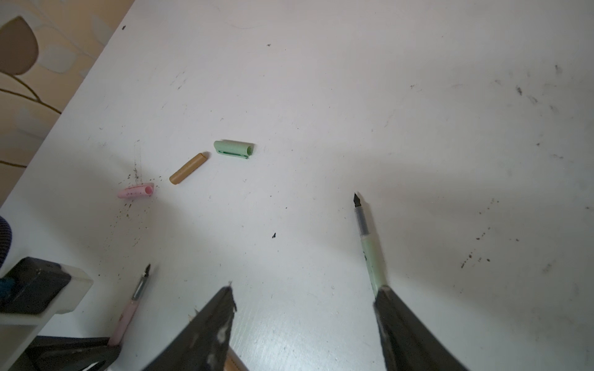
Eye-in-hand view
Operator: Would the pink cap at pixel column 143, row 189 sit on the left once the photo is rotated through 180 degrees?
Robot: no
Operator: With the camera's rightward direction counted as positive, is the sideways correction the gripper needs to line up with the pink cap at pixel column 143, row 189 negative or positive?
Robot: negative
